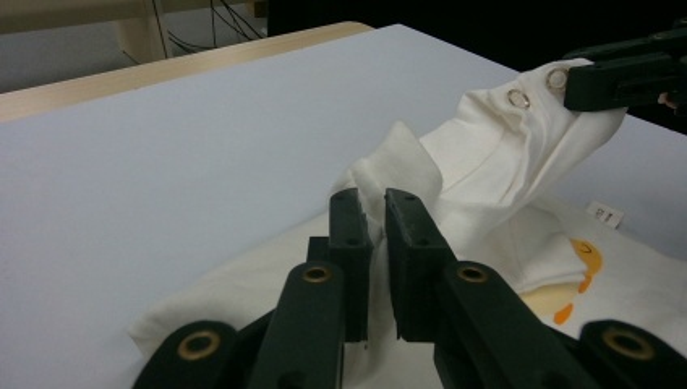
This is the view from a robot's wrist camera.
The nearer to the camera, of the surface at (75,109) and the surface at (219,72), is the surface at (75,109).
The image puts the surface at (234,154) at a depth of 275 mm.
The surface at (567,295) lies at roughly 207 mm from the camera.
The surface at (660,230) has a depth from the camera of 256 mm.
